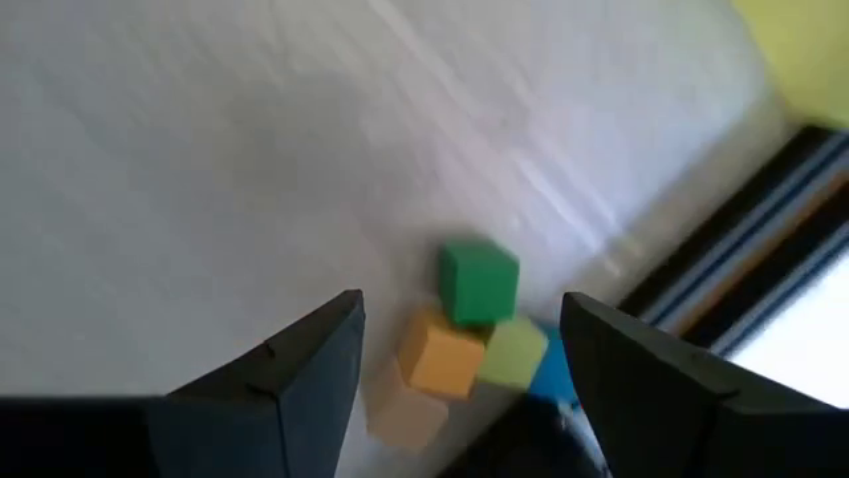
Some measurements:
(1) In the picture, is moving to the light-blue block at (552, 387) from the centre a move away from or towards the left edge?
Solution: away from
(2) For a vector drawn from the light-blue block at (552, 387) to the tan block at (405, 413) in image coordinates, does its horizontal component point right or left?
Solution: left
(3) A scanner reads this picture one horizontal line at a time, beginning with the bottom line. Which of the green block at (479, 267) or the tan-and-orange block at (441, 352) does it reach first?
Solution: the tan-and-orange block
